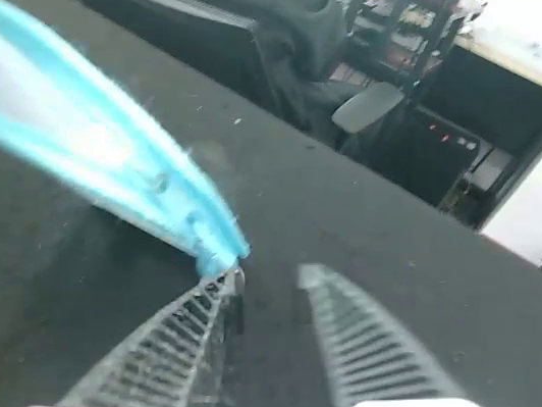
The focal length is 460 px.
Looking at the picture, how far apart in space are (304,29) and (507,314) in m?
0.48

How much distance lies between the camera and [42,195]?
0.32 m

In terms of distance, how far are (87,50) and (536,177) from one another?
1.34m

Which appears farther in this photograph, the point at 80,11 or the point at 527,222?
the point at 527,222

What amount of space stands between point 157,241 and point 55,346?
92mm

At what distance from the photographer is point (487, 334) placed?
1.075 ft

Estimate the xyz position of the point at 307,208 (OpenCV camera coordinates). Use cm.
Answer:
(3.0, 0.4, 37.7)

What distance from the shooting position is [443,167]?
125.0cm

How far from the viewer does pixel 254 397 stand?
0.824ft

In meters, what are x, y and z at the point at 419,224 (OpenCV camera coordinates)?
(0.129, 0.019, 0.399)

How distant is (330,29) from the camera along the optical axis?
71.1 centimetres

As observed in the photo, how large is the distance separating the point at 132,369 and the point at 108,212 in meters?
0.24

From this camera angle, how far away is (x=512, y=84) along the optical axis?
4.240ft

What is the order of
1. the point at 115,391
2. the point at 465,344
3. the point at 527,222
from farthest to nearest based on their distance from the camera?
1. the point at 527,222
2. the point at 465,344
3. the point at 115,391

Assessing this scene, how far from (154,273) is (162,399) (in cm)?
21.3

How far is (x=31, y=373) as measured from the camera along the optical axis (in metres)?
0.23

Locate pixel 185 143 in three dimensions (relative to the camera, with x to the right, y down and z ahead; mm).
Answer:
(-73, -52, 398)

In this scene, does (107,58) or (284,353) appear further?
(107,58)

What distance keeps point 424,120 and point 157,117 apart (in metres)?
0.94

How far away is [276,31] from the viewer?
66.0cm

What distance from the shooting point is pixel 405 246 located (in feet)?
1.23

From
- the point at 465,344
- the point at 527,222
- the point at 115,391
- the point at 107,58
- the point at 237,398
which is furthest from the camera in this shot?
the point at 527,222

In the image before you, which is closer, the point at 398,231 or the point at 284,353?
the point at 284,353
